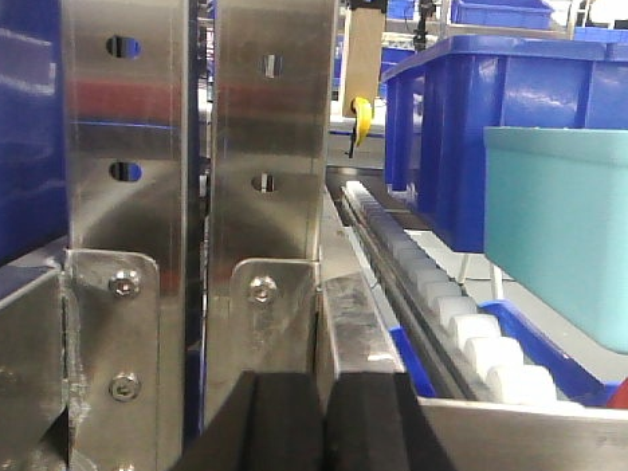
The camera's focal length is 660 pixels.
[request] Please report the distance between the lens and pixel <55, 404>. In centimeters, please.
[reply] approx. 29.9 cm
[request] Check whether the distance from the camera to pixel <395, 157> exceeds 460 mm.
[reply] yep
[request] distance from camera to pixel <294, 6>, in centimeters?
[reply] approx. 25.6 cm
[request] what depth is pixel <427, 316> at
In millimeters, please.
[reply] approx. 390 mm
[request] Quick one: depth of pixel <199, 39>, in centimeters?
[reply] approx. 26.4 cm
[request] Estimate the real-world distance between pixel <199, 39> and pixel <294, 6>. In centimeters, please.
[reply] approx. 4.1 cm
